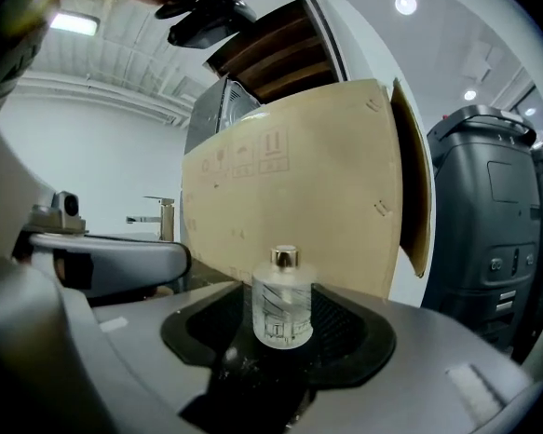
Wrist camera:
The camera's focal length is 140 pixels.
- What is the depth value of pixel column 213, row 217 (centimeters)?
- 28.4cm
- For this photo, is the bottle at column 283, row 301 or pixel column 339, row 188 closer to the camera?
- the bottle at column 283, row 301
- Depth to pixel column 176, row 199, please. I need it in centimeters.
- 221.4cm
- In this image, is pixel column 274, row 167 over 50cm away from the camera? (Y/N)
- N
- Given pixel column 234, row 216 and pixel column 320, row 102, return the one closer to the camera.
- pixel column 320, row 102
